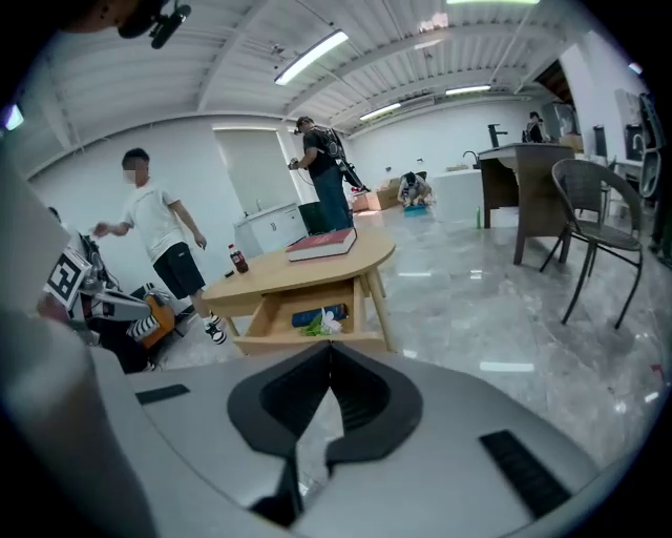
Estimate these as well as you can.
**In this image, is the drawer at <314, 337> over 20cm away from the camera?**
yes

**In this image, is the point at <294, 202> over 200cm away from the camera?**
yes

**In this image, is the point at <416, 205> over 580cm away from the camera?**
no

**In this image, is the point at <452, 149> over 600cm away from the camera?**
no

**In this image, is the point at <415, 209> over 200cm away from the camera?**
yes

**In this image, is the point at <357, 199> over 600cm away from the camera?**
no

